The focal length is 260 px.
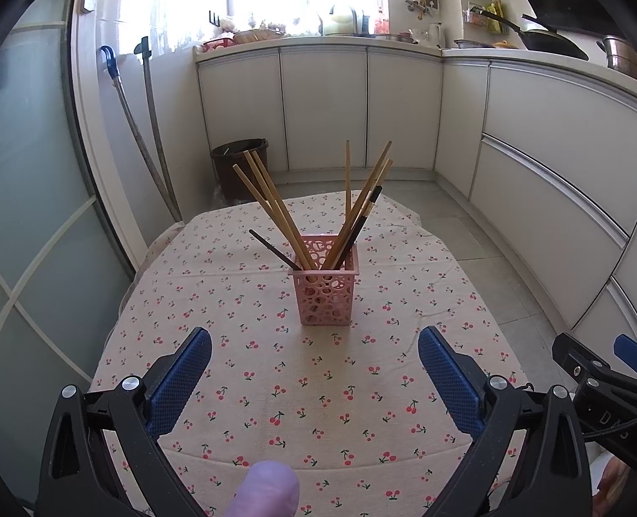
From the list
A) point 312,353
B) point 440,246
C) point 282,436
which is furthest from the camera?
point 440,246

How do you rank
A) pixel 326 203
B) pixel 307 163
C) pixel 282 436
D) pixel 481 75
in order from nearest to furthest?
pixel 282 436, pixel 326 203, pixel 481 75, pixel 307 163

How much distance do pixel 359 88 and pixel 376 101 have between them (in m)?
0.10

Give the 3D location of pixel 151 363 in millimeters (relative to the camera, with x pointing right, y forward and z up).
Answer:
(-240, 288, -151)

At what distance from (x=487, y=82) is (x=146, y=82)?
1.17 m

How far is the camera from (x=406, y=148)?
123.8 centimetres

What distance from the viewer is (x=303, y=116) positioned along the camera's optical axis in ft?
3.65

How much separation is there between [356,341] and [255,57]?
1.24 meters

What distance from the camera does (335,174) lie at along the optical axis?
4.377 feet

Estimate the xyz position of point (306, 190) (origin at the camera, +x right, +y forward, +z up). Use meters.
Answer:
(-0.060, 1.292, 0.351)

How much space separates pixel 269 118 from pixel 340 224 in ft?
2.91

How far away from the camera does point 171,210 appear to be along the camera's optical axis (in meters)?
0.61

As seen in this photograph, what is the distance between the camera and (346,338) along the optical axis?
32.8 centimetres

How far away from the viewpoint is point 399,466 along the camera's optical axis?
0.626 feet

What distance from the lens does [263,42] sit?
0.84 meters

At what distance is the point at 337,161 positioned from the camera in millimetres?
1281

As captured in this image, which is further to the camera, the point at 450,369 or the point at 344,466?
the point at 344,466

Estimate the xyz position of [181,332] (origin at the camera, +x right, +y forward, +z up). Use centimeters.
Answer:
(-20.6, 33.6, -11.1)

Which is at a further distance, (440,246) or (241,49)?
(241,49)

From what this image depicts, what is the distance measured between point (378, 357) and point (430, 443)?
0.436 feet

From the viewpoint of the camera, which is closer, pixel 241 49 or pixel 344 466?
pixel 344 466

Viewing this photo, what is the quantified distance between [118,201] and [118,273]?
0.15 meters

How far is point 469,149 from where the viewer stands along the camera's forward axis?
92.2cm
